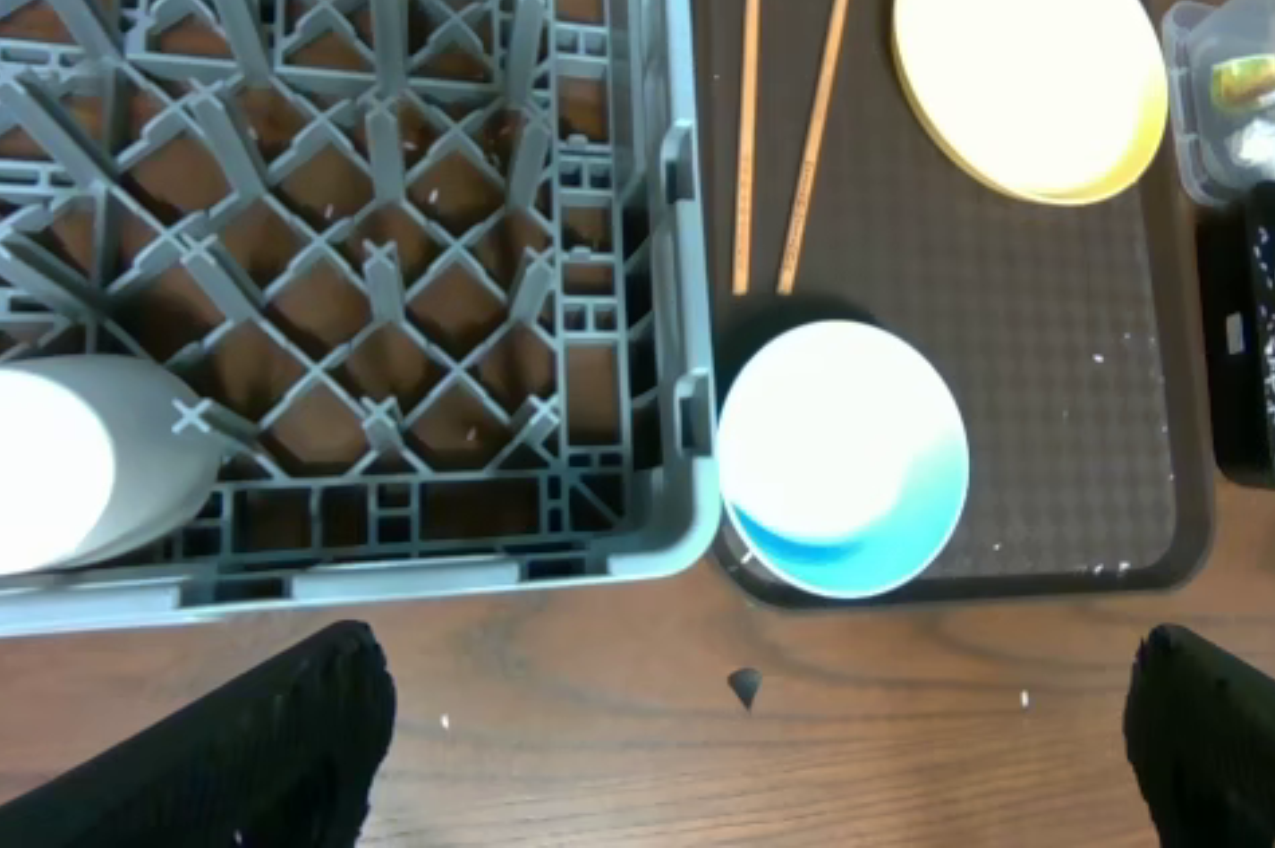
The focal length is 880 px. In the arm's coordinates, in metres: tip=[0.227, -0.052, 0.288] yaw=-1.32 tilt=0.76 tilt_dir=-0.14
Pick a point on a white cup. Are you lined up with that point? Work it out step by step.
White cup: pixel (46, 473)
Going straight down, the gripper lands at: (505, 596)
Offset right in the picture ≈ -0.134 m
Offset up in the picture ≈ 0.035 m
Picture right, in the arm's axes = (cos(yaw), sin(yaw)) = (cos(-1.32), sin(-1.32)) = (0.248, -0.969)
Picture up, in the arm's axes = (-sin(yaw), cos(yaw)) = (0.969, 0.248)
Move = offset right × picture right + offset up × picture up = -0.134 × (0.248, -0.969) + 0.035 × (0.969, 0.248) = (0.001, 0.139) m
Target = tip + move = (0.227, -0.052) + (0.001, 0.139) = (0.228, 0.087) m
Distance to move = √(0.001² + 0.139²) = 0.139 m
Lined up (within 0.02 m)? 0.139 ≥ 0.02, so no
